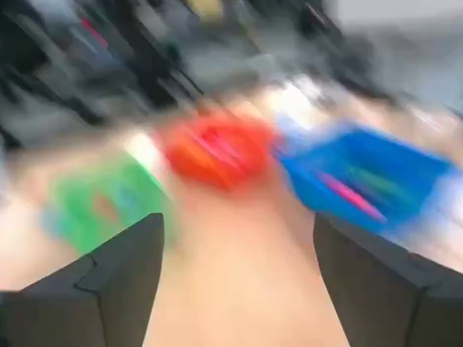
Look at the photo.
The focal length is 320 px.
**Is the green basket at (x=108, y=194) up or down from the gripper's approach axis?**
down

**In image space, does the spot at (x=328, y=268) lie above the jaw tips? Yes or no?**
No

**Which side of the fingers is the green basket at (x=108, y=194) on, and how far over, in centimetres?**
15.6 to the left

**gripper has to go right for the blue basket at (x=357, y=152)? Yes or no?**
Yes

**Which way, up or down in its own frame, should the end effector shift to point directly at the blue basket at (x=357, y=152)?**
down

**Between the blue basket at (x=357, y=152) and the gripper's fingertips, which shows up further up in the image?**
The blue basket at (x=357, y=152)

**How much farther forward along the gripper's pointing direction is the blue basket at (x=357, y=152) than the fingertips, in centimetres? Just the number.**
28.5

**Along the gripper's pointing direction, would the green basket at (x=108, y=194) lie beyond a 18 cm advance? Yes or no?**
Yes

